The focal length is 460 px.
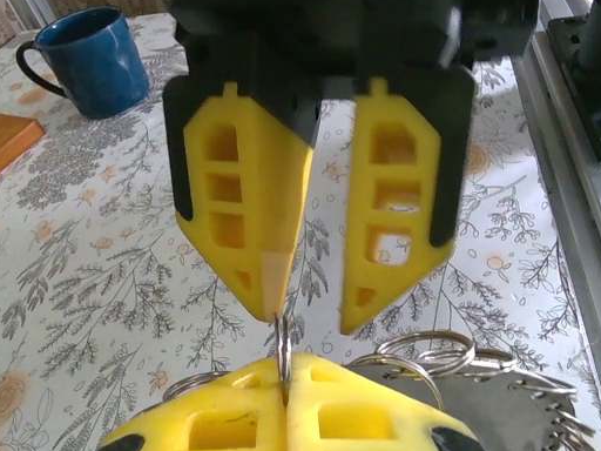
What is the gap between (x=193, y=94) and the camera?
11.5 centimetres

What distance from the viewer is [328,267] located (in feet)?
0.947

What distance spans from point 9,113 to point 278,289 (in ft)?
1.729

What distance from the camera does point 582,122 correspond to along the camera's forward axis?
338mm

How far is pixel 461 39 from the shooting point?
120mm

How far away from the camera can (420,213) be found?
10.5cm

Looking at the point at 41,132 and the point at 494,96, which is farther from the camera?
the point at 41,132

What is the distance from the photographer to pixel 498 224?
29.0 cm

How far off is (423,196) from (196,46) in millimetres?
69

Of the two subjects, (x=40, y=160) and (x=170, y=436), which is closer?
(x=170, y=436)

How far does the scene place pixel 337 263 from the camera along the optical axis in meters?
0.290

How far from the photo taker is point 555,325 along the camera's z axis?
0.788ft

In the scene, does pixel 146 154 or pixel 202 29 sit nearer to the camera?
pixel 202 29

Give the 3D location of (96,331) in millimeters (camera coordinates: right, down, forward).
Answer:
(-128, 67, 283)

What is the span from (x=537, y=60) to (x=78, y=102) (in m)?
0.441

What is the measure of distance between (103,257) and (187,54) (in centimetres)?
24.8

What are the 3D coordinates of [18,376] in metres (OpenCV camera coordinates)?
(-0.171, 0.091, 0.269)

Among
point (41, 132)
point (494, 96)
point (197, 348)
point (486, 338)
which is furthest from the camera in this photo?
point (41, 132)

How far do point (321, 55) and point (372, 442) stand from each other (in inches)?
4.10

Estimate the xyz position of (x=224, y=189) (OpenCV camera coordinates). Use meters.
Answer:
(-0.021, -0.010, 0.124)

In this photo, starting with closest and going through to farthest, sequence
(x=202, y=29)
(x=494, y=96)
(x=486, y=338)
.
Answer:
(x=202, y=29) < (x=486, y=338) < (x=494, y=96)

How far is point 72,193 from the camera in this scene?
387mm

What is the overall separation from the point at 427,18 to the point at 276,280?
0.256 ft
